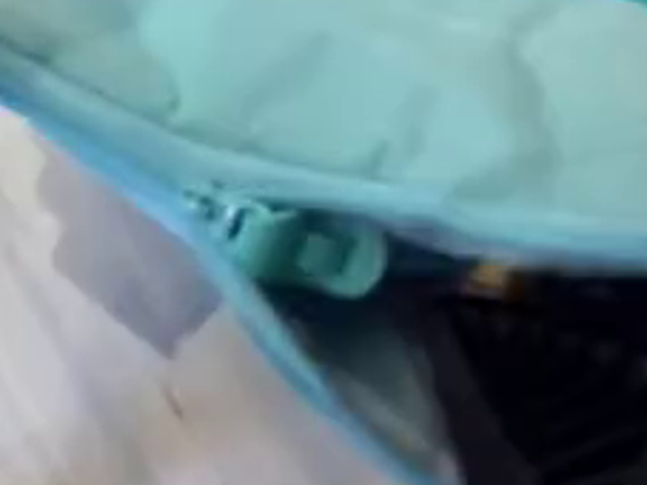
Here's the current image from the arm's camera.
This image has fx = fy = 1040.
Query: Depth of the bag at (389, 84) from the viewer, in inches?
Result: Approximately 7.9 in.
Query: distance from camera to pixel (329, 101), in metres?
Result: Approximately 0.203 m.
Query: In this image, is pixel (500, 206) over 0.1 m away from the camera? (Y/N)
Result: Y.
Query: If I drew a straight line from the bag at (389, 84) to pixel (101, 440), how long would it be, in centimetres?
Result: Approximately 22.8 cm.
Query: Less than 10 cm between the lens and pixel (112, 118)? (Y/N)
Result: N.
